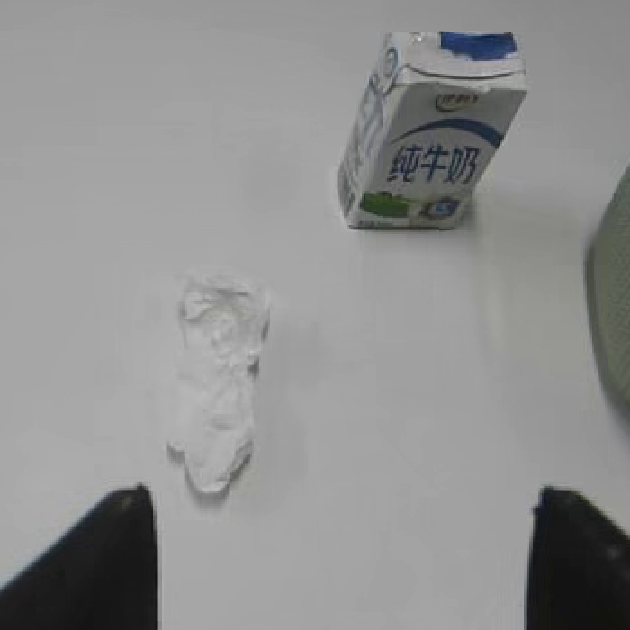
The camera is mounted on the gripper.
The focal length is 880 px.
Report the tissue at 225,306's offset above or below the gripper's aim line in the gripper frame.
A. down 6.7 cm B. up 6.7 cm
A
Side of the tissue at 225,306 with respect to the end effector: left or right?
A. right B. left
B
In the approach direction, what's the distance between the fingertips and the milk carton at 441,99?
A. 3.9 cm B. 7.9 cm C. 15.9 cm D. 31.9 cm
D
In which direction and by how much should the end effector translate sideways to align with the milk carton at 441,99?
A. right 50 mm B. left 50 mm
A
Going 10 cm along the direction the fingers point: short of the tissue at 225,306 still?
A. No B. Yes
B
